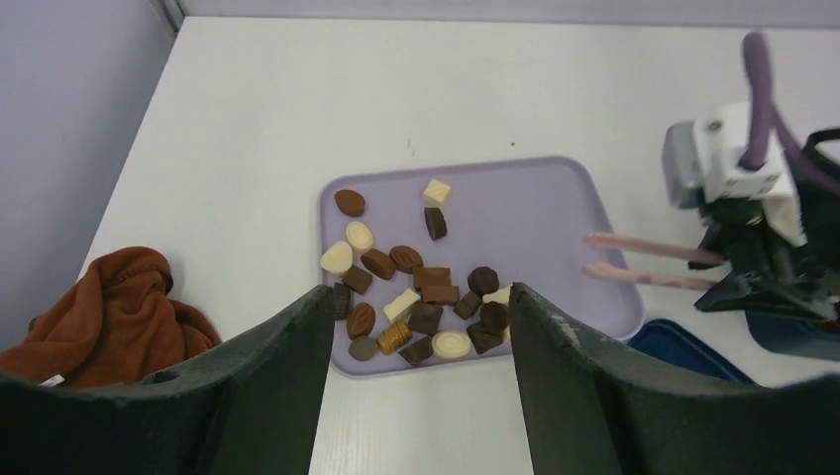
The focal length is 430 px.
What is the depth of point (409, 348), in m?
0.372
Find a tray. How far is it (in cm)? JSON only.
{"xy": [663, 340], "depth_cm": 40.5}
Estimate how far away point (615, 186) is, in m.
0.495
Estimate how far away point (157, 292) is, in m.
0.374
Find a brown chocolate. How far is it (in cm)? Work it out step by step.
Position in the image: (351, 203)
Edges: (334, 195), (365, 210)
Size in pixels = sqrt((365 - 334)^2 + (210 - 195)^2) = 34 px
Physical size: about 3.6 cm
Distance = focal length * physical size / size in pixels = 430 * 3.6 / 34 = 45.5 cm
